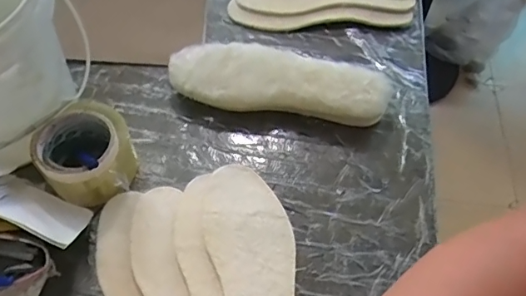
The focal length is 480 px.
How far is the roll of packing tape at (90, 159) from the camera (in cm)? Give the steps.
Opposite edges: (67, 108), (128, 189)
Physical size ≈ 11.5 cm
Size in pixels = √((128 - 67)² + (189 - 108)²) = 101 px
Distance = focal length · physical size / size in pixels = 480 · 11.5 / 101 = 54.7 cm
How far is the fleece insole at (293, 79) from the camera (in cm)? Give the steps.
Opposite edges: (167, 66), (391, 94)
Physical size ≈ 30.0 cm
Size in pixels = √((391 - 167)² + (94 - 66)²) = 226 px
Distance = focal length · physical size / size in pixels = 480 · 30.0 / 226 = 63.7 cm
